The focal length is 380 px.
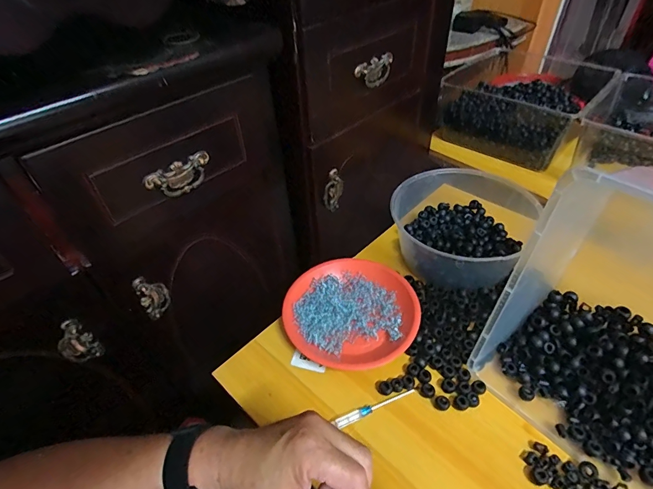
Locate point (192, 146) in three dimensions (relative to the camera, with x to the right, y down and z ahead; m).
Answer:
(-0.174, -0.128, 0.498)

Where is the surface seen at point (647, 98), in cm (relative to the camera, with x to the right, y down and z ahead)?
(73.1, -33.2, 87.2)

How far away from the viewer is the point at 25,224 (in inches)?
16.54

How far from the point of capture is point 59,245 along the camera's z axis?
458 millimetres

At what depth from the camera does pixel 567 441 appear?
431 millimetres

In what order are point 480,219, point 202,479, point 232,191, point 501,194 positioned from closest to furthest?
point 202,479 < point 232,191 < point 480,219 < point 501,194

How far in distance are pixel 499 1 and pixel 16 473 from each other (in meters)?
1.603

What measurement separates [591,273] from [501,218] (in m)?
0.195

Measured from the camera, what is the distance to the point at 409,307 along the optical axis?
0.562 m

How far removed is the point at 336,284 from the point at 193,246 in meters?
0.231

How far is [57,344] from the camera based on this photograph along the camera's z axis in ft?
1.669

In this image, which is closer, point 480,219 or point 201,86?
point 201,86

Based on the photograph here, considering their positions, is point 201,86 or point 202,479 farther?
point 201,86

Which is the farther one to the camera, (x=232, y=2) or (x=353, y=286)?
(x=353, y=286)

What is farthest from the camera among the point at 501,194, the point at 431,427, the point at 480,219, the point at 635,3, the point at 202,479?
the point at 635,3

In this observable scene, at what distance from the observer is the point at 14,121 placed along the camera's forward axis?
13.79 inches

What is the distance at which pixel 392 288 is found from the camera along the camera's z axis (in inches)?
23.44

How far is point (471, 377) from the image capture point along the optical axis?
490 mm

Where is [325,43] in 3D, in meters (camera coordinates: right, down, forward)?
(-0.002, -0.274, 0.524)

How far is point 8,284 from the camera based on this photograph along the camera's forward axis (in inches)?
17.04

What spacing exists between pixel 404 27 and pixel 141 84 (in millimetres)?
434

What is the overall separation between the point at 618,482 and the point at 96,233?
0.651 metres

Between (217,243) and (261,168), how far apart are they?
0.140 metres
